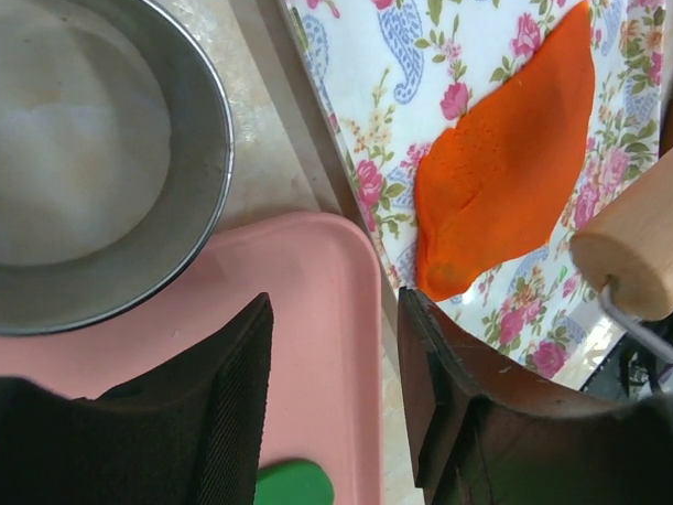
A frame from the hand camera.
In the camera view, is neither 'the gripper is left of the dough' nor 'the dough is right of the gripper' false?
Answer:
No.
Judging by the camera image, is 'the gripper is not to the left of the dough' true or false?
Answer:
True.
